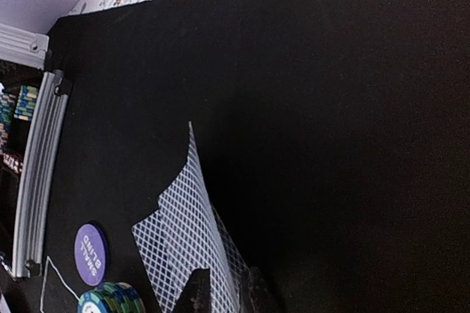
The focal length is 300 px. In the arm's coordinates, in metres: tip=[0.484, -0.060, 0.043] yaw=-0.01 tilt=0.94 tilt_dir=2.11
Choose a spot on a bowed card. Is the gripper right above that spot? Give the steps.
Bowed card: at (188, 215)
Where the gripper would land: (263, 268)
Error right in the image: about -0.038 m
Error up in the image: about 0.023 m
Image right, in the arm's axes = (cos(yaw), sin(yaw)) = (cos(-0.01), sin(-0.01)) = (1.000, -0.010)
Image up, in the arm's axes = (-sin(yaw), cos(yaw)) = (0.010, 1.000)
Move = error right * image right + error up * image up = -0.038 * (1.000, -0.010) + 0.023 * (0.010, 1.000) = (-0.038, 0.023) m
Target = tip + move = (0.484, -0.060) + (-0.038, 0.023) = (0.446, -0.037) m
Distance to move = sqrt((-0.038)^2 + 0.023^2) = 0.044 m
Lined up (within 0.02 m)? 0.044 >= 0.02, so no
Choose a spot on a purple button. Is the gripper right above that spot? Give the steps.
Purple button: at (90, 253)
Where the gripper would land: (263, 268)
Error right in the image: about -0.143 m
Error up in the image: about -0.006 m (measured in the arm's xy plane; from this camera angle, the point appears above the landing spot)
Image right, in the arm's axes = (cos(yaw), sin(yaw)) = (cos(-0.01), sin(-0.01)) = (1.000, -0.010)
Image up, in the arm's axes = (-sin(yaw), cos(yaw)) = (0.010, 1.000)
Move = error right * image right + error up * image up = -0.143 * (1.000, -0.010) + (-0.006) * (0.010, 1.000) = (-0.143, -0.005) m
Target = tip + move = (0.484, -0.060) + (-0.143, -0.005) = (0.341, -0.065) m
Distance to move = sqrt((-0.143)^2 + (-0.005)^2) = 0.143 m
Lined up (within 0.02 m)? 0.143 >= 0.02, so no
